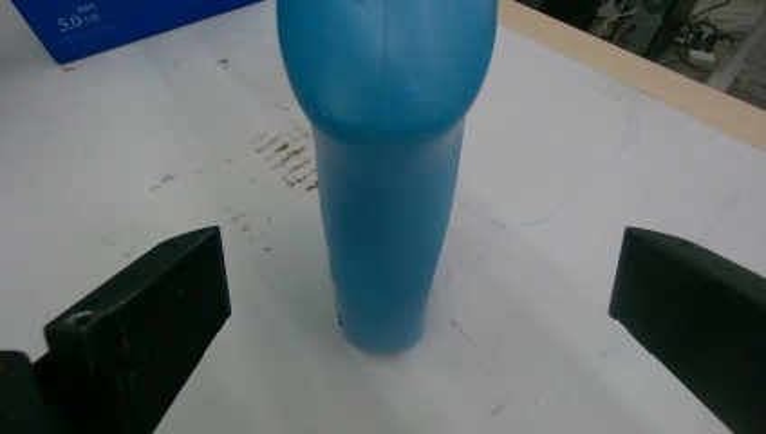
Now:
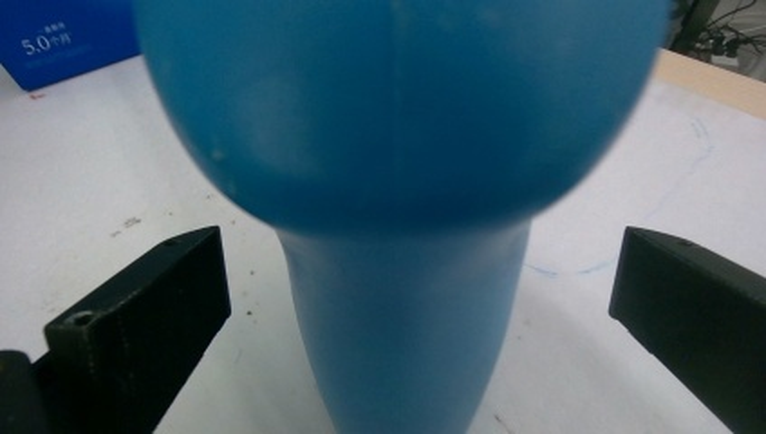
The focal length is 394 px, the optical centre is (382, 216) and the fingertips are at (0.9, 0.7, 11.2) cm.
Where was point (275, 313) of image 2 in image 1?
[288, 249]
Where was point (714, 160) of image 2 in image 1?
[640, 144]
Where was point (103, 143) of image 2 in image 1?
[137, 112]
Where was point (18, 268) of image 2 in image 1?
[78, 212]
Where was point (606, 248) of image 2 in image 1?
[545, 207]
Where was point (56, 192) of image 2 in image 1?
[100, 153]
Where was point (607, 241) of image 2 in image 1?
[547, 201]
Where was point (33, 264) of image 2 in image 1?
[89, 210]
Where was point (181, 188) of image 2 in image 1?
[208, 152]
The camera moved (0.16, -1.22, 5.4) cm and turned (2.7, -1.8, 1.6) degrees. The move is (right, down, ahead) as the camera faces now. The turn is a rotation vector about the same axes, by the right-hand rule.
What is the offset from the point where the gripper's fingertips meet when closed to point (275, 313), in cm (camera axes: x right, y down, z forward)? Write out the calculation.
Same point in image 1: (288, 249)
Lens distortion: small
Without the rotation = (288, 249) rotated by (-2.7, 1.8, -1.6) degrees = (302, 270)
Disparity in y = 270 - 313 = -43 px
Pixels from centre = 270 - 216 = 54 px
Depth = (focal length * move down - pixels from centre * move ahead) / disparity = (394 * (-1.22) - 54 * 5.4) / (-43) = (-480.68 - 291.6) / (-43) = -772.28 / (-43) = 18.0 cm
Right of the camera = (x - centre x) * depth / focal length = (275 - 382) * 18.0 / 394 = -4.9 cm
Down from the camera = (y - centre y) * depth / focal length = (313 - 216) * 18.0 / 394 = 4.4 cm
From the fingertips = (right, down, depth) - fingertips = (-4.9, 4.4, 18.0) - (0.9, 0.7, 11.2) = (-5.8, 3.7, 6.8) cm
Is that point where the fingertips would close? no
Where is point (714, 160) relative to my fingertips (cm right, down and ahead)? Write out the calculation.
Same point in image 1: (640, 144)
Lens distortion: small
Without the rotation = (640, 144) rotated by (-2.7, 1.8, -1.6) degrees = (654, 154)
Disparity in x = 654 - 714 = -60 px
Pixels from centre = 654 - 382 = 272 px
Depth = (focal length * move right - pixels from centre * move ahead) / disparity = (394 * 0.16 - 272 * 5.4) / (-60) = (63.04 - 1468.8) / (-60) = -1405.76 / (-60) = 23.4 cm
Right of the camera: about 19.9 cm
Down from the camera: about -3.4 cm
From the fingertips = (right, down, depth) - fingertips = (19.9, -3.4, 23.4) - (0.9, 0.7, 11.2) = (19.0, -4.1, 12.2) cm
Is that point where the fingertips would close? no
